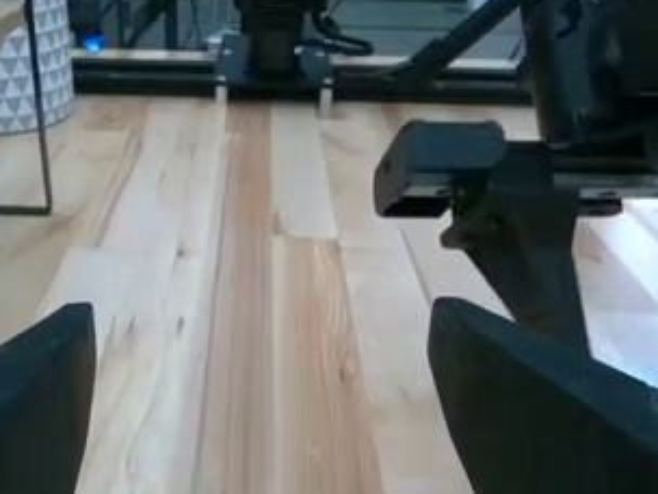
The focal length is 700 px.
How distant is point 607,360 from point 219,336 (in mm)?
197

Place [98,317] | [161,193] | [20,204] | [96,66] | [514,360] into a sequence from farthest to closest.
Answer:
[96,66]
[161,193]
[20,204]
[98,317]
[514,360]

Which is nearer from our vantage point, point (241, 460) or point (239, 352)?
point (241, 460)

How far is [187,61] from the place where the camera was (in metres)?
0.755

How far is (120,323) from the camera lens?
0.370 m

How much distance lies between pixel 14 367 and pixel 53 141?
55.5 cm

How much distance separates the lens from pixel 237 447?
306 mm

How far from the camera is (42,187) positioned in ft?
1.649

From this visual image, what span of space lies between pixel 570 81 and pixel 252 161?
345 millimetres

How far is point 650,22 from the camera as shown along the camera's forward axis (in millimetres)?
235

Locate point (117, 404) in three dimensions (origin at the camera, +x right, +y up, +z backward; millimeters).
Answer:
(-98, -73, -318)

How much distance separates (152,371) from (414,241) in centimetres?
21.3

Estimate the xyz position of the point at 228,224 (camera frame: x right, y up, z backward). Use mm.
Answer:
(-71, 16, -482)

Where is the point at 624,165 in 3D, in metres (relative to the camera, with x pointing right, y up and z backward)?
(0.101, 0.029, -0.267)

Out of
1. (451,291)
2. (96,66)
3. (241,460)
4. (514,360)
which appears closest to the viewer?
(514,360)

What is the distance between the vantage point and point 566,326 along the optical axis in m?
0.253

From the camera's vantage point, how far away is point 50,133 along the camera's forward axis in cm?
60.2

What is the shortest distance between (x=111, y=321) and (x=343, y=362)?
4.94 inches

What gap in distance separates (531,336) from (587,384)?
16 mm

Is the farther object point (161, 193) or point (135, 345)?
point (161, 193)

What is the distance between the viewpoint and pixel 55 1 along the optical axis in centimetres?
58.5

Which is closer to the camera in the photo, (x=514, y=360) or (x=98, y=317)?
(x=514, y=360)

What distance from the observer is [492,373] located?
0.308 ft
